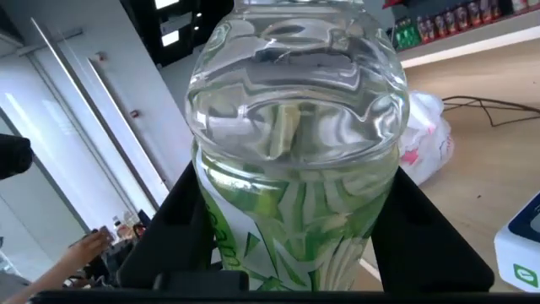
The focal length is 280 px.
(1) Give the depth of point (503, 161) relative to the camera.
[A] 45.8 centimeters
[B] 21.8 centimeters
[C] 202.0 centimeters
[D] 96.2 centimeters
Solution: A
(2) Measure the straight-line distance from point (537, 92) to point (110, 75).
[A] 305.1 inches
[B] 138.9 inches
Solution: B
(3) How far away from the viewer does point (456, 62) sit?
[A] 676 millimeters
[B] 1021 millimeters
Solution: A
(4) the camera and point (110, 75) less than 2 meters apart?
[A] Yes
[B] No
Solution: B
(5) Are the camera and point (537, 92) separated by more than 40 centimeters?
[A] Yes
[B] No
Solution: A
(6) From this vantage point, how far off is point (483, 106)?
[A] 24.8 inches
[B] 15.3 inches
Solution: A
